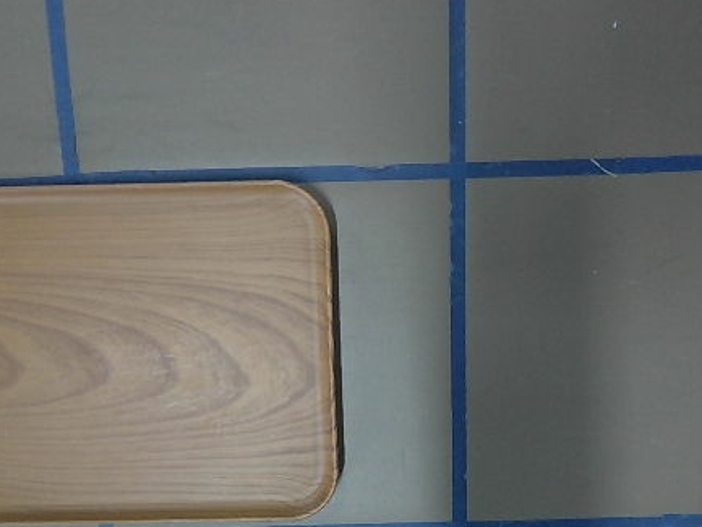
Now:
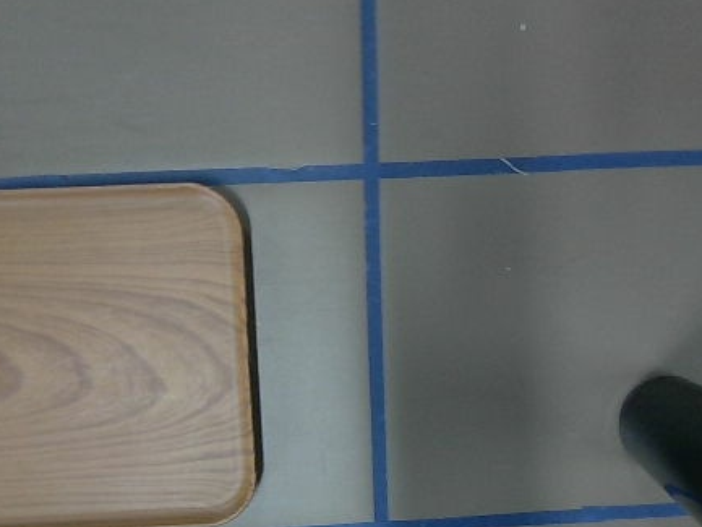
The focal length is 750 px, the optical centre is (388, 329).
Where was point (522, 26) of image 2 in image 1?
[617, 25]
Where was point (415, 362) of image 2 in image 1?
[497, 363]
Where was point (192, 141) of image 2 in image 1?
[281, 139]
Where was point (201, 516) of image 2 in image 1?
[280, 510]
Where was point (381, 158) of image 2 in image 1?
[468, 157]
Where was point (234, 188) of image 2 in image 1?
[321, 186]
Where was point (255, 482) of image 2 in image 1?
[336, 478]
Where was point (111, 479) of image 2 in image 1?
[193, 471]
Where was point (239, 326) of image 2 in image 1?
[323, 324]
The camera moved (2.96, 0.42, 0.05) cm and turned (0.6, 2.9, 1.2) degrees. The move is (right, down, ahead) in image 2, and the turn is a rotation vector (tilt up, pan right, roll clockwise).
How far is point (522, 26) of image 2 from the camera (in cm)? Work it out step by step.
In image 1: (617, 25)
Lens distortion: small
Corrected for the turn = (617, 25) rotated by (-0.6, -2.9, -1.2) degrees = (569, 34)
Shift in x = 569 − 522 = 47 px
Pixels from centre = 569 − 388 = 181 px
Depth = (focal length × move right − pixels from centre × move ahead) / shift = (750 × 2.96 − 181 × 0.05) / 47 = (2220 − 9.05) / 47 = 2210.95 / 47 = 47.0 cm
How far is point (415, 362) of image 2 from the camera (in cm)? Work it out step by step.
In image 1: (497, 363)
Lens distortion: small
Corrected for the turn = (497, 363) rotated by (-0.6, -2.9, -1.2) degrees = (459, 369)
Shift in x = 459 − 415 = 44 px
Pixels from centre = 459 − 388 = 71 px
Depth = (focal length × move right − pixels from centre × move ahead) / shift = (750 × 2.96 − 71 × 0.05) / 44 = (2220 − 3.55) / 44 = 2216.45 / 44 = 50.4 cm
